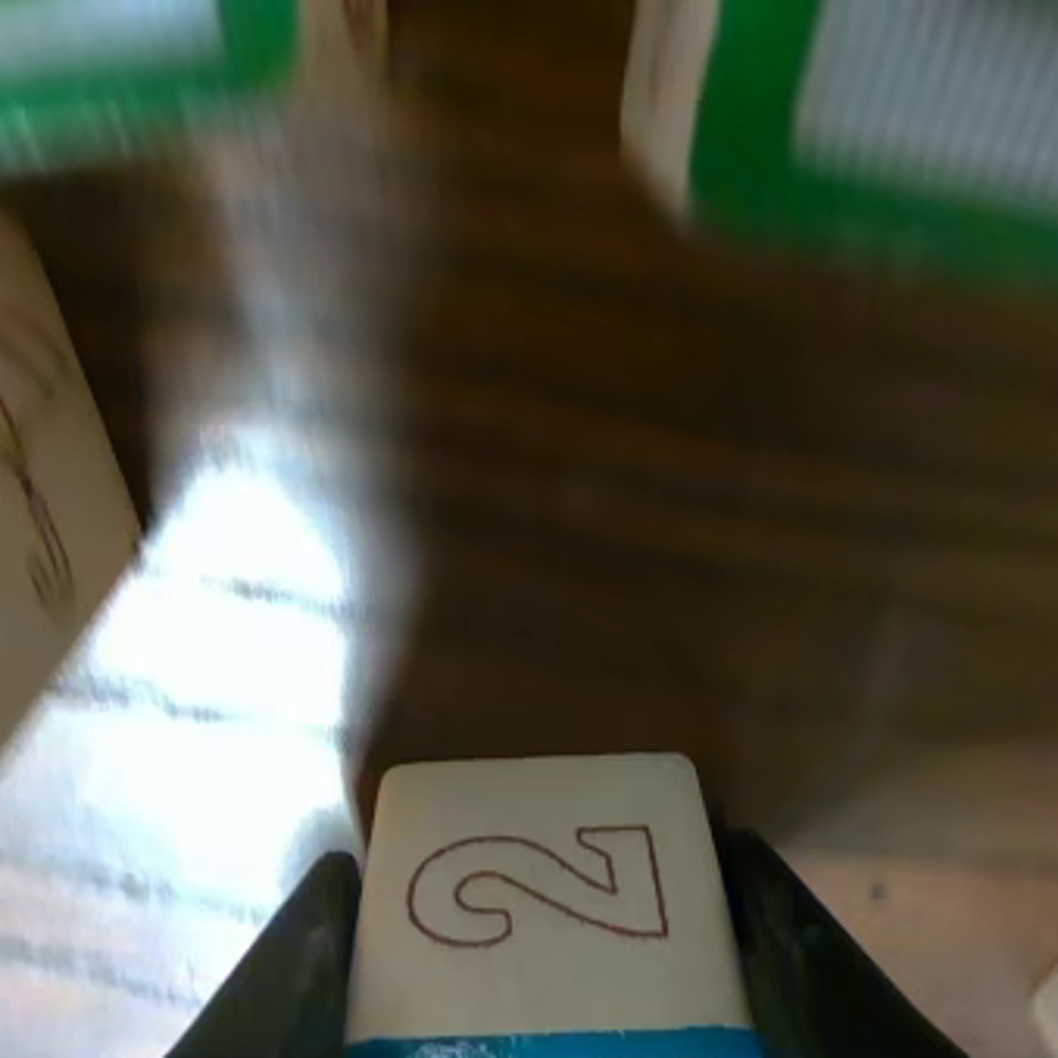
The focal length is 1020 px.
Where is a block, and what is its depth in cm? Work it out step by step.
Position in the image: (547, 997)
Opposite edges: (357, 939), (731, 939)
Apparent size = 731 - 357 = 374 px
Actual size: about 2.9 cm
Distance from the camera = focal length * actual size / apparent size = 1020 * 2.9 / 374 = 7.9 cm
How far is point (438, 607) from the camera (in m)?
0.089
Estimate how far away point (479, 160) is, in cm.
7.2
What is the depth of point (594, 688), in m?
0.093
